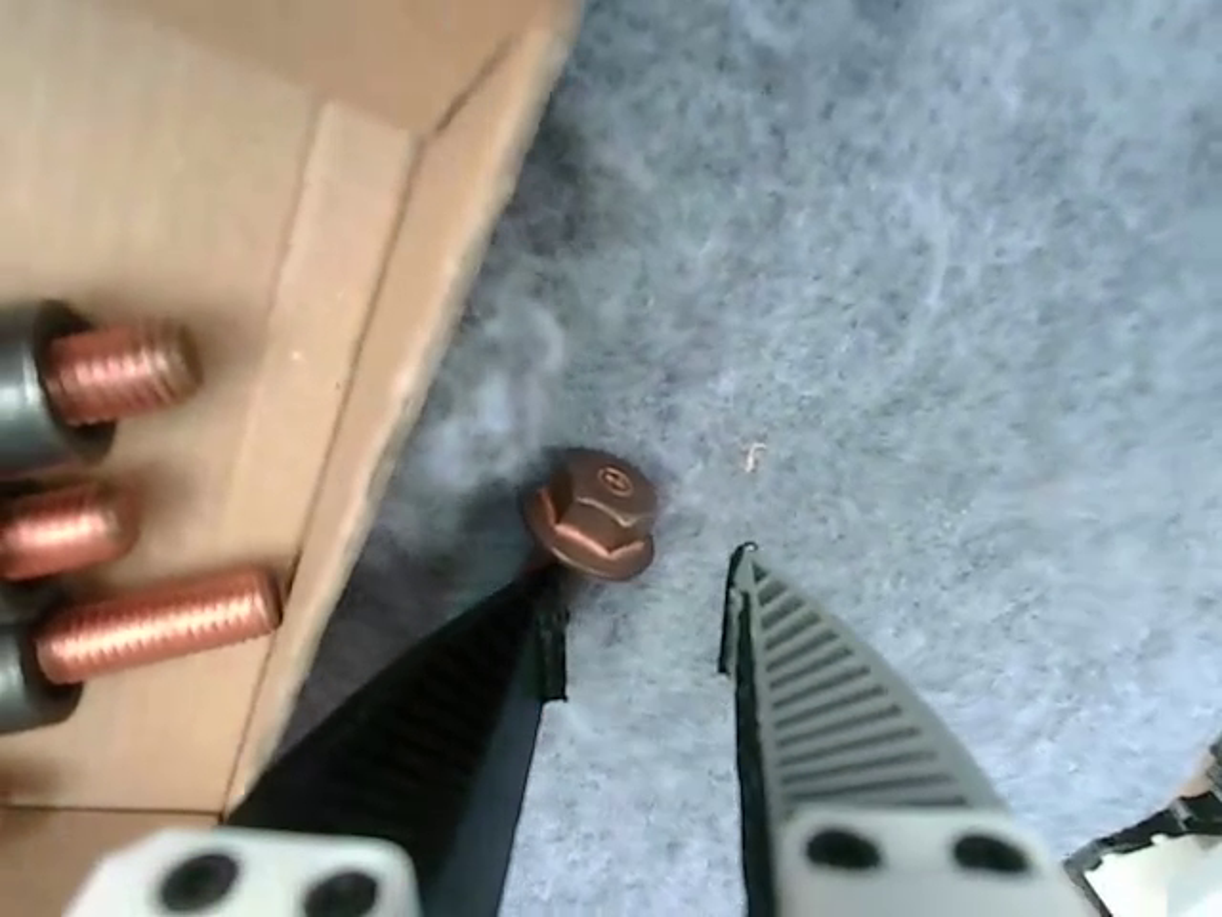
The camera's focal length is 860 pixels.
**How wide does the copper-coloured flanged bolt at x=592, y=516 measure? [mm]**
approx. 17 millimetres

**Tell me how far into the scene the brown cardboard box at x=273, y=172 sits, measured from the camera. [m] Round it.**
approx. 0.09 metres

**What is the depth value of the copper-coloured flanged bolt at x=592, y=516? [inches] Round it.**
approx. 4 inches

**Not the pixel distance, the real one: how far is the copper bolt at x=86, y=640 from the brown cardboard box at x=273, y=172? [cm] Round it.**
approx. 6 centimetres

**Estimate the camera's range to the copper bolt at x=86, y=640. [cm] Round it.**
approx. 11 centimetres

